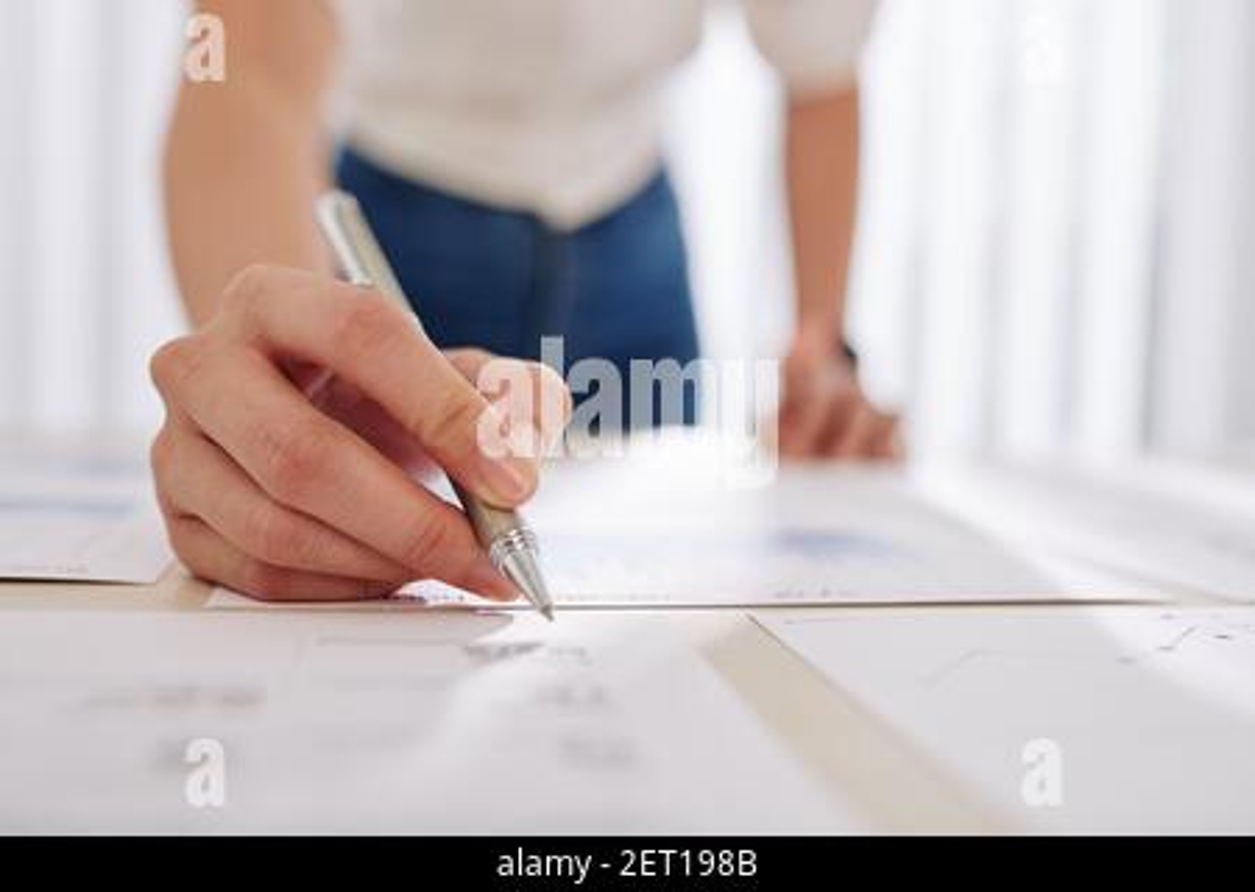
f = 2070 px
[request] How far back from the lens is the document at pixel [757, 539]? Round it. Answer in a sentence.
[reply] The depth of the document at pixel [757, 539] is 65 cm.
[request] how long is the document at pixel [757, 539]
Round it. Answer in a sentence.
[reply] At its longest, the document at pixel [757, 539] measures roughly 28 cm.
